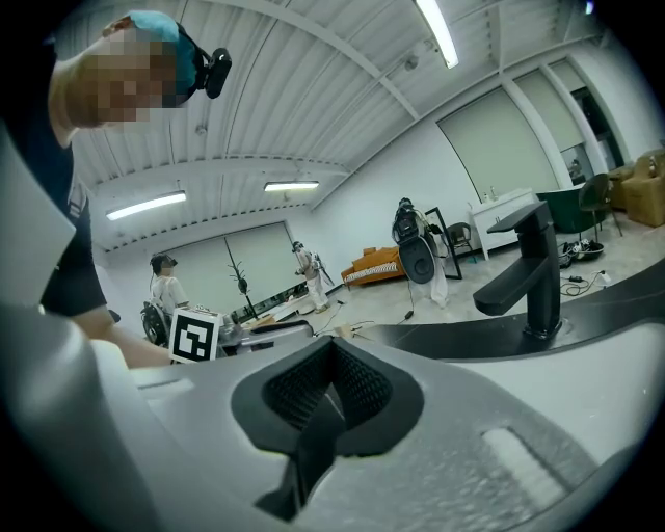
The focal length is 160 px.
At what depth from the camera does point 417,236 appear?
4.640 ft

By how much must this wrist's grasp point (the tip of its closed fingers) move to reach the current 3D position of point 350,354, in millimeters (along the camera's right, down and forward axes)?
(16, -6, -34)

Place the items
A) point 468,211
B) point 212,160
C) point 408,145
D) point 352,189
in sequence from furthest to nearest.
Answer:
1. point 352,189
2. point 408,145
3. point 468,211
4. point 212,160

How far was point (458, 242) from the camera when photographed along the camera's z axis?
223.5 centimetres

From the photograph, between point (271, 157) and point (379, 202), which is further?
point (379, 202)

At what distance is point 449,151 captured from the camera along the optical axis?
1987mm

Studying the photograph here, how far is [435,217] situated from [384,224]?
5.302 feet

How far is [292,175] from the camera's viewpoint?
2910 mm

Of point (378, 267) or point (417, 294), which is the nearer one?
point (417, 294)

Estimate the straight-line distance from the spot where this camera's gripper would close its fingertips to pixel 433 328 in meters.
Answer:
0.285

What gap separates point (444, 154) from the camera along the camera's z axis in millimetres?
2066

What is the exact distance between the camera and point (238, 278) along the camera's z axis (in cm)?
308.8

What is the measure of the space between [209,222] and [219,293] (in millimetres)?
1651

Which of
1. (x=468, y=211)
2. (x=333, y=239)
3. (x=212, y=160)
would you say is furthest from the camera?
(x=333, y=239)

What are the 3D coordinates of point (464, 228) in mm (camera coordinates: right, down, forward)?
(2220, -593, 2163)

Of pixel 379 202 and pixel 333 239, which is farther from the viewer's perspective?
pixel 333 239

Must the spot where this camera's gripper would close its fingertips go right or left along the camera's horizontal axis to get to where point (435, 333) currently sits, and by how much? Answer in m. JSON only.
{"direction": "right", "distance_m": 0.209}

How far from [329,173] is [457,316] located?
3193 mm

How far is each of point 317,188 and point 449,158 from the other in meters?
3.102

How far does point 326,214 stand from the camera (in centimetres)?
448.9

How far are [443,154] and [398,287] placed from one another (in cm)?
252.6

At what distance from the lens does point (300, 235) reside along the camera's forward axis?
448.1 cm

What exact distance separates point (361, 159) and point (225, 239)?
363.1 cm

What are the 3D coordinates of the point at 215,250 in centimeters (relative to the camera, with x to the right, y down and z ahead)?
(-276.6, -28.8, 318.9)

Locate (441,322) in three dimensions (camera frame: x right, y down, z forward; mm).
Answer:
(1025, 566, 1272)

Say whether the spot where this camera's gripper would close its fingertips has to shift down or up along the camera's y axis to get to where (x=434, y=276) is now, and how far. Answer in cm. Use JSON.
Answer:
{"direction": "down", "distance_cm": 9.3}

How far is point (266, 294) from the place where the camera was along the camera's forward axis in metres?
3.806
